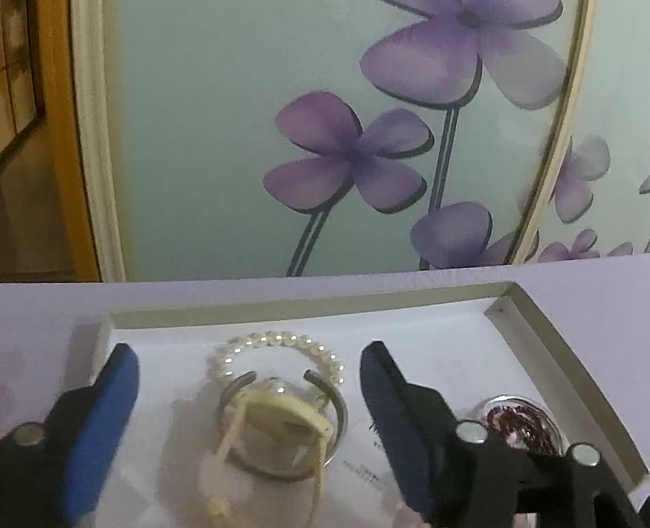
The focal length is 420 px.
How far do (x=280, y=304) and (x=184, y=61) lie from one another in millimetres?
396

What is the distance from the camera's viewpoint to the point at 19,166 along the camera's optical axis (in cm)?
198.5

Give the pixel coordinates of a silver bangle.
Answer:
(341,411)

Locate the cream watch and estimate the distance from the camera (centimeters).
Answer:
[273, 438], 19.8 centimeters

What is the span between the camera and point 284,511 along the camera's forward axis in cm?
17.4

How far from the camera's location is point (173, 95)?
1.666ft

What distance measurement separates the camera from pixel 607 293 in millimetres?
376

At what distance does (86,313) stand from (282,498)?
17.8cm

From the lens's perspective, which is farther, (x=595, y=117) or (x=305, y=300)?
(x=595, y=117)

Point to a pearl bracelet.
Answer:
(277,345)

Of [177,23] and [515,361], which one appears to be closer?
[515,361]

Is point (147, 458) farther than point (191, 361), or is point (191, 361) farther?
point (191, 361)

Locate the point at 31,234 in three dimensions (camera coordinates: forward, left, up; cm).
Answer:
(149.6, 125.4, 11.9)

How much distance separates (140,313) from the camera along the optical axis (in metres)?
0.230

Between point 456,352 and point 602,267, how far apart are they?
280mm

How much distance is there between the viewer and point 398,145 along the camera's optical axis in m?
0.651

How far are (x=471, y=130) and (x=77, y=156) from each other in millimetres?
623

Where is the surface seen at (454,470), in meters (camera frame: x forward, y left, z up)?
(0.073, -0.027, -0.040)

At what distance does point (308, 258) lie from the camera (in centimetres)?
73.8

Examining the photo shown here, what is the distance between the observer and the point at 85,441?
6.9 cm
